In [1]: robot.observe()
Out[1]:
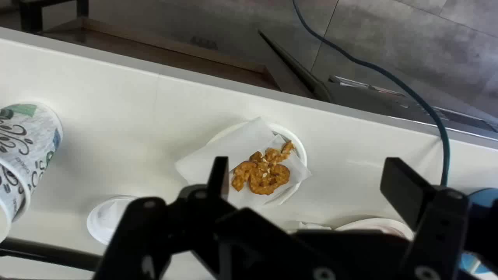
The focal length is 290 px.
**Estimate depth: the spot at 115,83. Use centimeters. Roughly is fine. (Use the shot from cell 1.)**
32

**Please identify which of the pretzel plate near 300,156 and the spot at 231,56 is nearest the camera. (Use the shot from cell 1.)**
pretzel plate near 300,156

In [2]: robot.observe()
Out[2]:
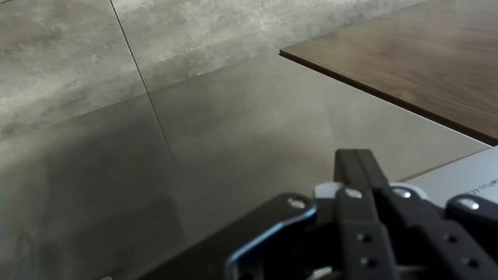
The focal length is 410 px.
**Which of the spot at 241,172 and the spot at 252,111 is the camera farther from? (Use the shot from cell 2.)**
spot at 252,111

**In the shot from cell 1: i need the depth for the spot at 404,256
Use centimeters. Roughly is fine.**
7

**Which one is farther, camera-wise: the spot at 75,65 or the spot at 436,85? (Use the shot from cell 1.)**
spot at 436,85

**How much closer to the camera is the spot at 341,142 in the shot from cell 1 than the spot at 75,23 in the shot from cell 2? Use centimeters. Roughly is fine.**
52

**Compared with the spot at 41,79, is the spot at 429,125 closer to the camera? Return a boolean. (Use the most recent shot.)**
True

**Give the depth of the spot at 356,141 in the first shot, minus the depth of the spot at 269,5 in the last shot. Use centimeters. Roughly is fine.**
-65

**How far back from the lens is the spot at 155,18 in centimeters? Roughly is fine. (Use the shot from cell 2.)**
98

